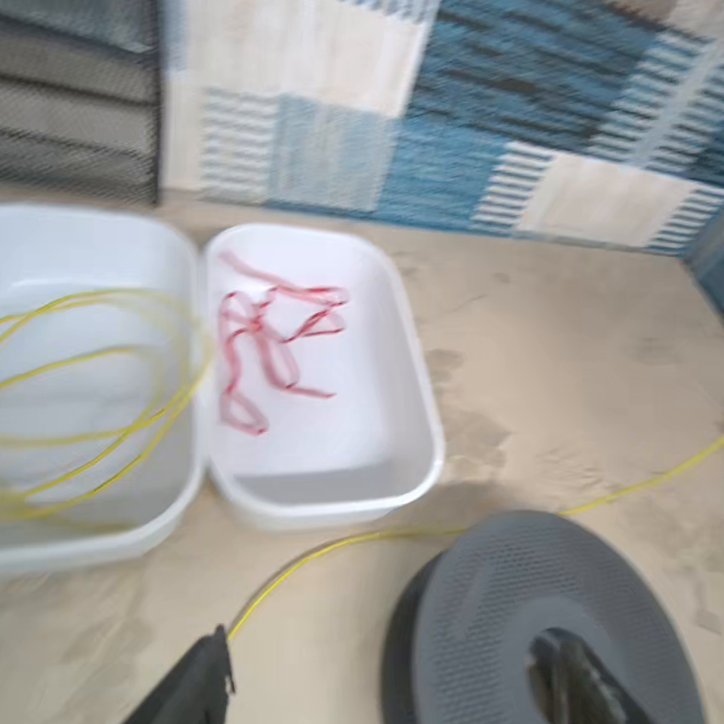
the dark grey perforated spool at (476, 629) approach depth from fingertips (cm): 13.9
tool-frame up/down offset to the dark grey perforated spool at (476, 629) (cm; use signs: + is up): -16.5
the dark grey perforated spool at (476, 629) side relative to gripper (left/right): right
